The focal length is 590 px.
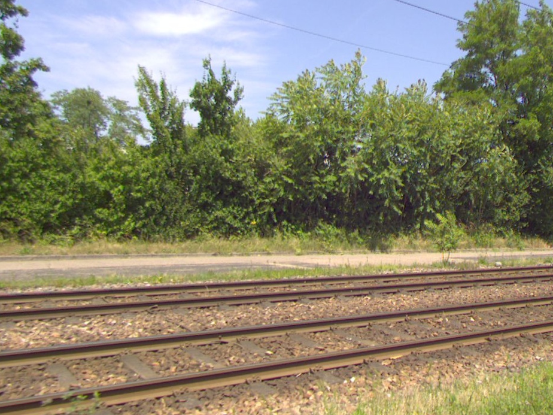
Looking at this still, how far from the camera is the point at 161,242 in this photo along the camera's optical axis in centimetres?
1824

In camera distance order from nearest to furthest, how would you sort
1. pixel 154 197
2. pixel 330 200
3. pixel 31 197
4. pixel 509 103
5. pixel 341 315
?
pixel 341 315 < pixel 31 197 < pixel 154 197 < pixel 330 200 < pixel 509 103

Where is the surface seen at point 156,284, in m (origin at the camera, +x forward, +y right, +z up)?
(10.97, -2.11, -1.34)

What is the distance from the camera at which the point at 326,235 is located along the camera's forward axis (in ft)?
69.5

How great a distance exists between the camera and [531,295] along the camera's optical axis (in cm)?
1051

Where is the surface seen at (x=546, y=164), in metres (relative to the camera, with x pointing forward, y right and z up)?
(26.78, 12.75, 1.99)

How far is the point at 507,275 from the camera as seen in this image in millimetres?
14096

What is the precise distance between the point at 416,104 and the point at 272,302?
55.3 feet

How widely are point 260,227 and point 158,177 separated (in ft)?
13.1

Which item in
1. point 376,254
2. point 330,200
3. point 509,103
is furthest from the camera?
point 509,103

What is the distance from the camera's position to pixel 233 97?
1997 cm

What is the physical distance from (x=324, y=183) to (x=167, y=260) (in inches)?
280

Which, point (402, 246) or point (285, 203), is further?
point (402, 246)

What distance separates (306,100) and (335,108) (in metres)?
1.15

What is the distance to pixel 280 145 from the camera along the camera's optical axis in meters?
22.2

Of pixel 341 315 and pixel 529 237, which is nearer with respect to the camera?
pixel 341 315

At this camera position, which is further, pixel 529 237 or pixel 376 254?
pixel 529 237

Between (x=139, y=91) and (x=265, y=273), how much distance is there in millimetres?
8033

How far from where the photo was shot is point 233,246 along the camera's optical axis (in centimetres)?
1887

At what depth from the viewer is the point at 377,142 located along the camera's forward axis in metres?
20.9

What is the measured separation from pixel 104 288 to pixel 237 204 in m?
11.3

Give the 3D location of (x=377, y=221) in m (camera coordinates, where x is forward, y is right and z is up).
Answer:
(22.90, 3.97, -0.55)

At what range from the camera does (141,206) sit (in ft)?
59.5
